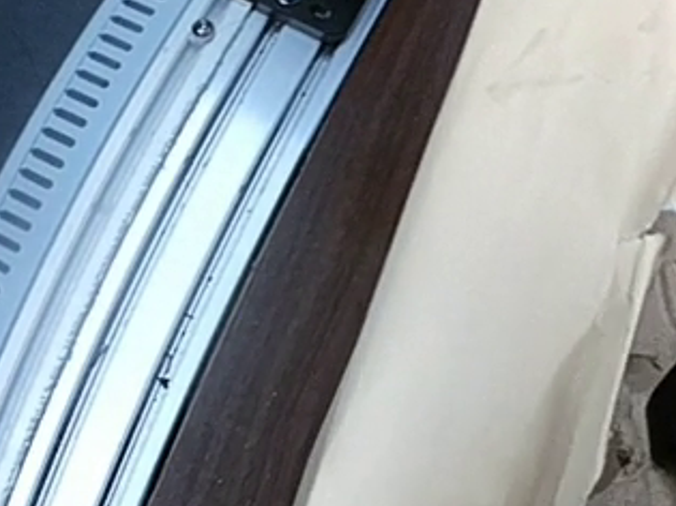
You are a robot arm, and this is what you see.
Find the distance between the spot at pixel 301,95 and the camera. A rough figure will do. Write numbers in words. Answer: Three hundred fifty-five millimetres
What distance separates the spot at pixel 196,442 from the camera? A rough figure will do. Write numbers in words. Answer: Three hundred twenty millimetres
How far is the spot at pixel 112,134 to the spot at pixel 301,95? A rough figure will do. Write numbers in words. Answer: Ninety-four millimetres
please estimate depth for the spot at pixel 213,284
A rough figure will do. Write numbers in words. Answer: Three hundred thirty-two millimetres
Could you estimate how far the spot at pixel 241,181 is from the camera? A rough figure will do. Write numbers in words. Answer: Three hundred forty-two millimetres
